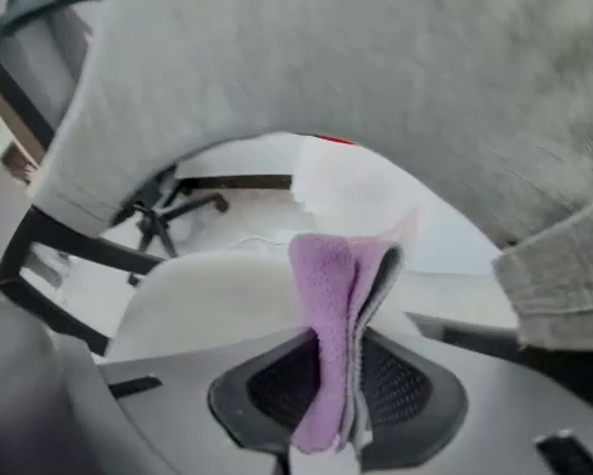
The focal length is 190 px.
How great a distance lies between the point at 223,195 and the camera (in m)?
1.025

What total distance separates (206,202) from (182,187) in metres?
0.341

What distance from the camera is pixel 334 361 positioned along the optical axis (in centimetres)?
8.9

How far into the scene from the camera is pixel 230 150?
0.795 meters

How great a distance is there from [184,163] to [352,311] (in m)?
1.147

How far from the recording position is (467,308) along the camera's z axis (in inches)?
18.06

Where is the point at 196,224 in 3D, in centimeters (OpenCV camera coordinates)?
(-53.2, -6.8, 99.2)

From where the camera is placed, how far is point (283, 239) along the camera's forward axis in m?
0.798

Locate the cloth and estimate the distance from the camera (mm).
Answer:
(326, 319), 93 mm

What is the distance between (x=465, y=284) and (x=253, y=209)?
3.132 feet

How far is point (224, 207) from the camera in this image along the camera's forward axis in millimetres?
956

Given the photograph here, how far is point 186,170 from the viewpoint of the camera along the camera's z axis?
987mm

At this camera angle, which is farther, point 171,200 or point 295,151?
point 171,200

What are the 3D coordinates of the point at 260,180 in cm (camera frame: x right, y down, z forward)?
(-17.9, -27.5, 91.4)

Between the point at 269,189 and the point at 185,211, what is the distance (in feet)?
1.354

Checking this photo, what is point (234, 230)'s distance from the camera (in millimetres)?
895
